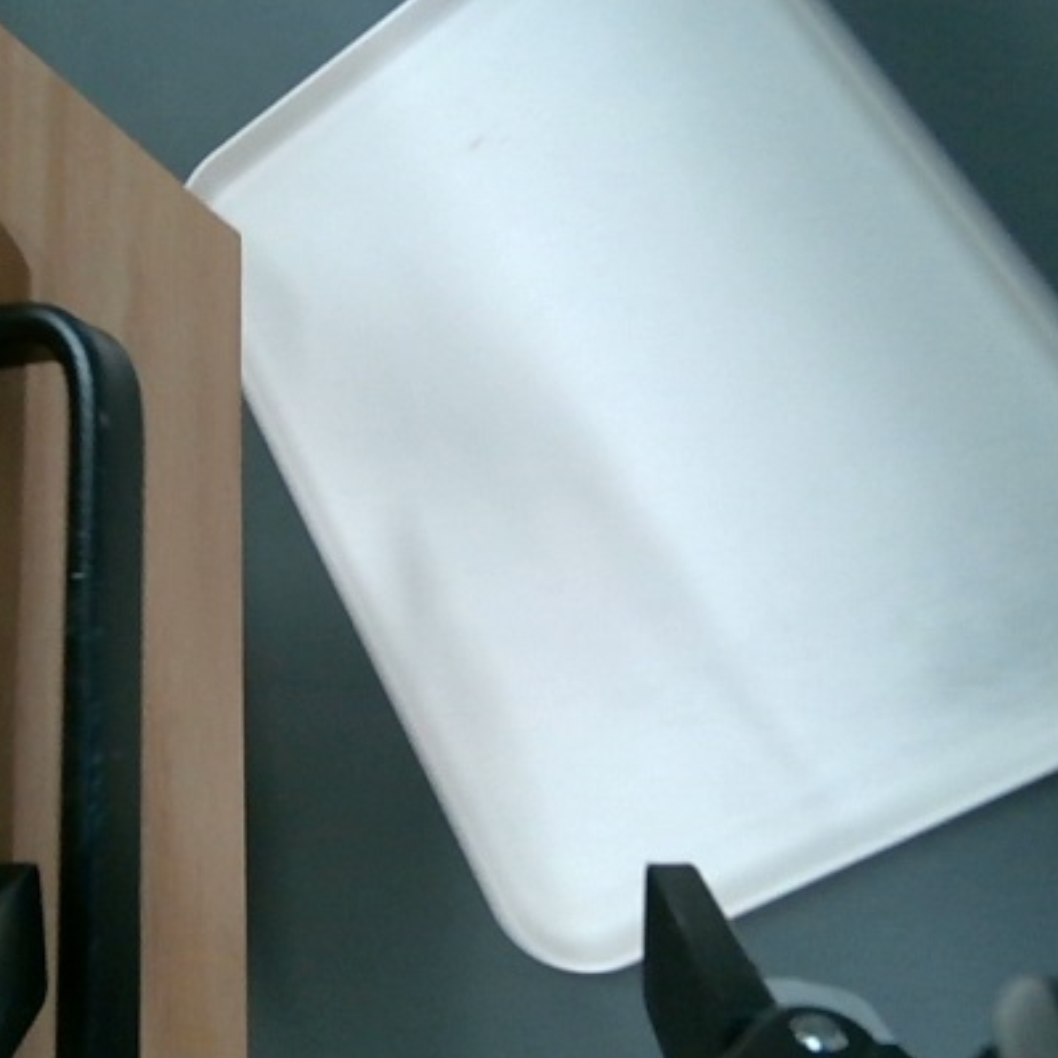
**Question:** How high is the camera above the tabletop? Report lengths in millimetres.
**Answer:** 398 mm.

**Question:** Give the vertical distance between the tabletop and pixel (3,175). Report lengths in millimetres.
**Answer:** 256 mm.

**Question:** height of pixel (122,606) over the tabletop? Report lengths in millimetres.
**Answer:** 270 mm.

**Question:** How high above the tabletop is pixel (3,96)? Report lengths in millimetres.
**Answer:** 256 mm.

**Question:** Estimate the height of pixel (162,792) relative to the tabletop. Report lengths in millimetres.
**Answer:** 213 mm.

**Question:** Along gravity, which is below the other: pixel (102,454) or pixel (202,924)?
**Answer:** Pixel (202,924).

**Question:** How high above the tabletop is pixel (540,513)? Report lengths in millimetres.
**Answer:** 0 mm.

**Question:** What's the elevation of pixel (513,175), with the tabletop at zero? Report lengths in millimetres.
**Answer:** 0 mm.

